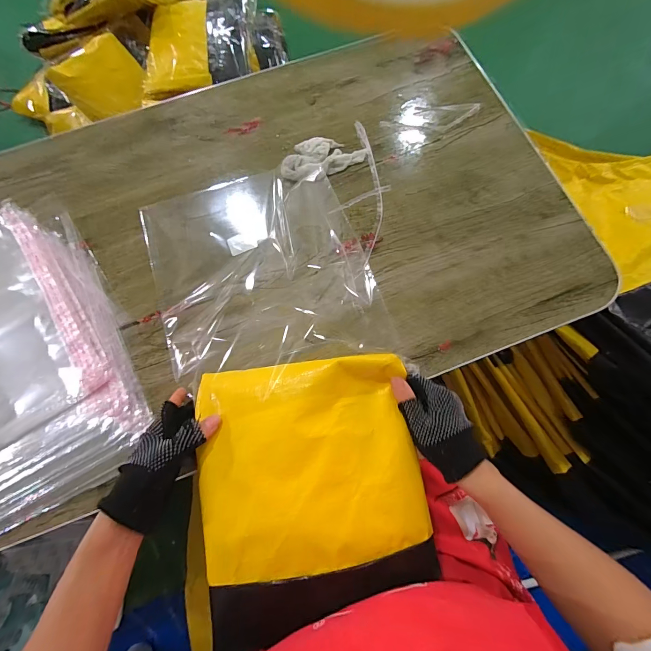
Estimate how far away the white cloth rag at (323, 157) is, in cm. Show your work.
Opposite edges: (280, 176), (365, 148)
Actual size ≈ 14.2 cm
Size in the image = √((365 - 280)² + (176 - 148)²) = 89 px
Focal length ≈ 330 px
Depth = focal length × actual size / size in the image = 330 × 14.2 / 89 = 52.7 cm
